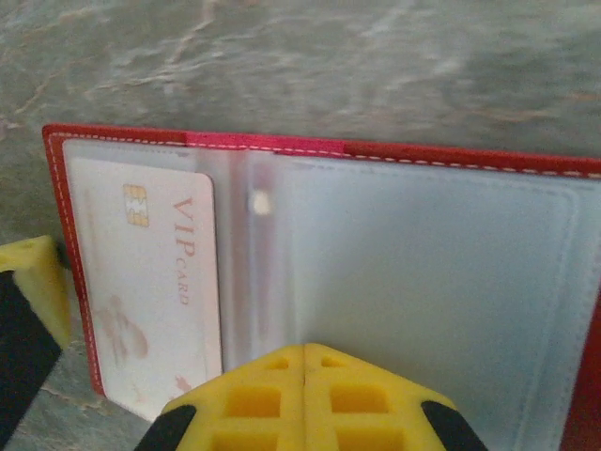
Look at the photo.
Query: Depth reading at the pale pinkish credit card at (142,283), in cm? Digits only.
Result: 11.8
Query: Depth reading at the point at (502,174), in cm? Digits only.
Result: 6.7
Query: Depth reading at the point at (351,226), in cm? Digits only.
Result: 8.2
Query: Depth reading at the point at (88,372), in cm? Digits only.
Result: 15.7
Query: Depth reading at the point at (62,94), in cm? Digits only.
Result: 11.8
